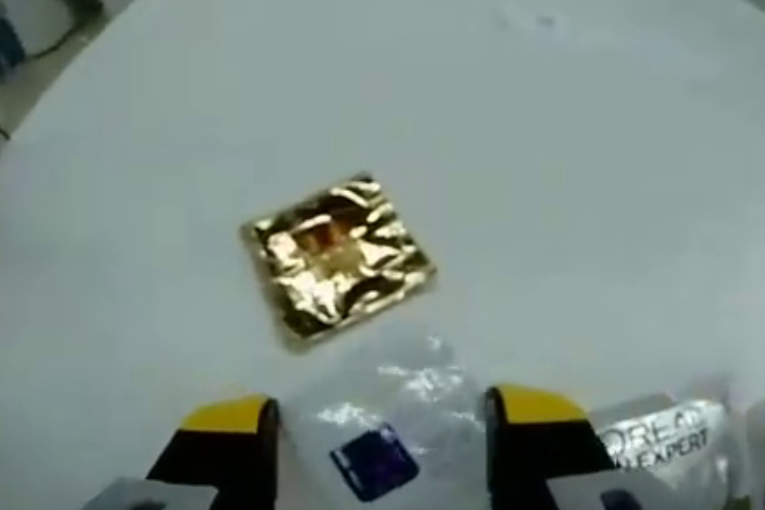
The camera sees the crumpled gold foil sachet located at (336, 256) at a depth of 15.5 cm.
From the lens, the white worktop located at (515, 109) is about 20.9 cm away.
A gripper closing on the crumpled gold foil sachet located at (336, 256) needs an opening of about 6.4 cm.
